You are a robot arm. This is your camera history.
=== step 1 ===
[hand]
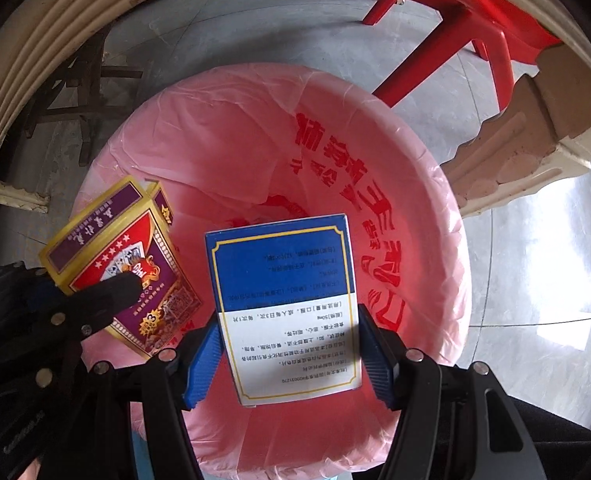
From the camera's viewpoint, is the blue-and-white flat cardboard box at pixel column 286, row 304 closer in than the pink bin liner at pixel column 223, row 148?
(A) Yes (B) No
A

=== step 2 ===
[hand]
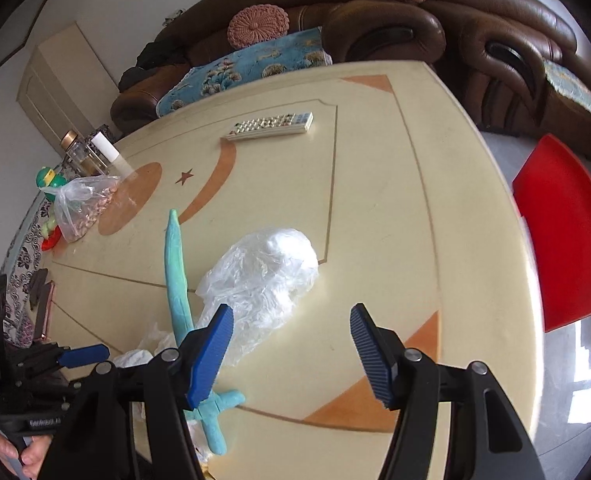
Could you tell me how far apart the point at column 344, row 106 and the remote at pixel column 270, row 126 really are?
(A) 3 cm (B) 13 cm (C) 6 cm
B

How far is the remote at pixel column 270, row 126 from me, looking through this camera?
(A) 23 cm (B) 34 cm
B

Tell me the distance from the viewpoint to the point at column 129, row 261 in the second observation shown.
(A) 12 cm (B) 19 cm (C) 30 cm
C

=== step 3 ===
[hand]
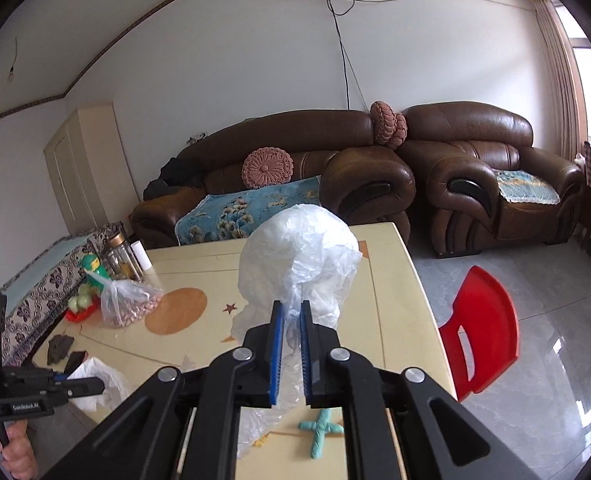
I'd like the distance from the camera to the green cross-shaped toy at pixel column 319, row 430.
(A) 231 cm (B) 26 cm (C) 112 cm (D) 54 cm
B

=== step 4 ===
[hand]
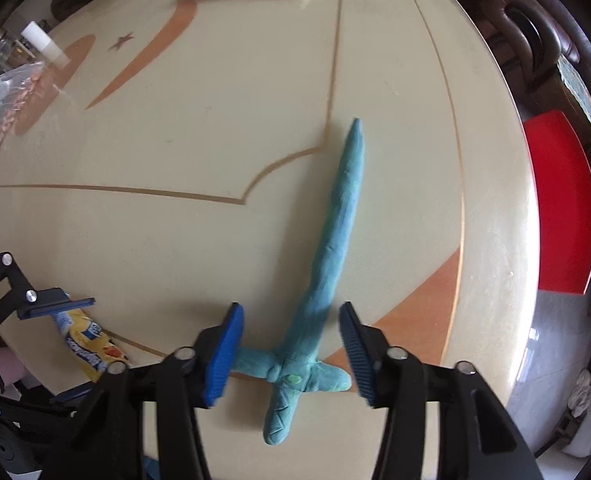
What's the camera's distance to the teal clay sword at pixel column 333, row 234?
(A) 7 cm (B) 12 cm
B

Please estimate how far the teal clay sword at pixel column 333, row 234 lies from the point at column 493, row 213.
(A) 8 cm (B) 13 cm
B

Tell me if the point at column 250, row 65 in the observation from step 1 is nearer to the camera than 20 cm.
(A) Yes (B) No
A

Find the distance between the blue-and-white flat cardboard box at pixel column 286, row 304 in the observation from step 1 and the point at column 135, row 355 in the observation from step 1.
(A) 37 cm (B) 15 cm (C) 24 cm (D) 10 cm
B

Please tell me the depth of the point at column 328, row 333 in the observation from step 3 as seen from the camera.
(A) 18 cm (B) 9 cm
B

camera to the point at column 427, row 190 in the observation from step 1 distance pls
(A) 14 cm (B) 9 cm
B

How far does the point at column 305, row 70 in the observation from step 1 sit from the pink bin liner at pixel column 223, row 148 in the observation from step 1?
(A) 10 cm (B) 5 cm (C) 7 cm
A

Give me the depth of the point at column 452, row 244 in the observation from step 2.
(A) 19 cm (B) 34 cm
A

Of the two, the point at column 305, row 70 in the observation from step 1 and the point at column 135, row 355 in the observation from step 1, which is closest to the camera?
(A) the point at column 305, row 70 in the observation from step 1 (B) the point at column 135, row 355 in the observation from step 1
A

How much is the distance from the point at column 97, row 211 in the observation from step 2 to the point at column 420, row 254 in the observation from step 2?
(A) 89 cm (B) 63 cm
B

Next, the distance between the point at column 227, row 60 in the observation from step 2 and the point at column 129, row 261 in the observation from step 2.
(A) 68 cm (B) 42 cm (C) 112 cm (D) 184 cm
C

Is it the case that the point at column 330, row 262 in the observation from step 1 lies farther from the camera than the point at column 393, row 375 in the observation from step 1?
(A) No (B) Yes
B

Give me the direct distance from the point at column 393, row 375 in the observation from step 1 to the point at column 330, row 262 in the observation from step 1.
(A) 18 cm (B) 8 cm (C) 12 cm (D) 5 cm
D

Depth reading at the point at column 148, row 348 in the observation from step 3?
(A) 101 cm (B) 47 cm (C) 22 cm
B

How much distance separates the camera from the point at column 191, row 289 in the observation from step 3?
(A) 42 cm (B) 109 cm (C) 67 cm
C

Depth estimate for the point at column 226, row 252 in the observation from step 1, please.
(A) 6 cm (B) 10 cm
B

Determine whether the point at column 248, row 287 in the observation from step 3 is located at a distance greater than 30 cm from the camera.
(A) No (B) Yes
A

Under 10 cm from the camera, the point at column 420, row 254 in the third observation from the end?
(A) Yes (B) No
B

